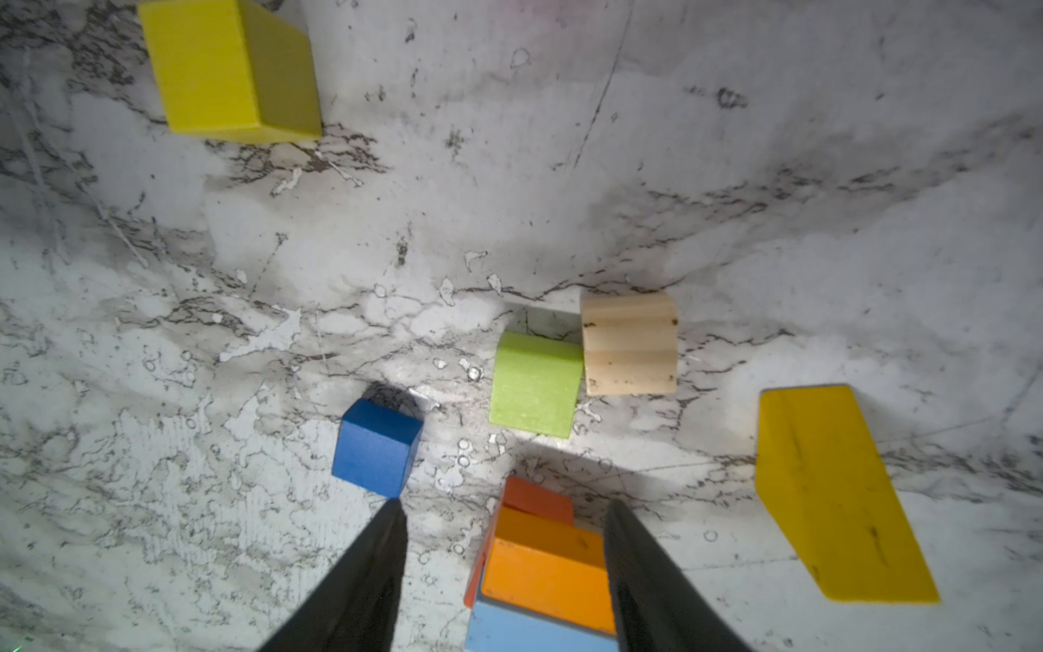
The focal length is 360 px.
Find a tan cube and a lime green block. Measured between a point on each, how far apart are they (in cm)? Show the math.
Tan cube: pixel (628, 324), depth ≈ 11.7 cm
Lime green block: pixel (538, 374), depth ≈ 12.5 cm
Difference across the image ≈ 3.3 cm
Depth difference = 12.5 - 11.7 = 0.8 cm
Straight-line distance = √(difference across the image² + depth difference²) = √(3.3² + 0.8²) = 3.4 cm
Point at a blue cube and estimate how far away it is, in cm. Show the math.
Pixel: (378, 438)
Edge pixels: (339, 434), (413, 462)
Apparent span = √((413 - 339)² + (462 - 434)²) = 79 px
Physical span ≈ 3.1 cm
Distance from the camera = focal length × physical span / apparent span = 360 × 3.1 / 79 = 14.1 cm
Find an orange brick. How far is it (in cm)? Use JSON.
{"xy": [545, 564], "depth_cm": 13.2}
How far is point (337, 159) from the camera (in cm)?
12.9
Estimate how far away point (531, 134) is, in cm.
11.8
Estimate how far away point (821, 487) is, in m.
0.116
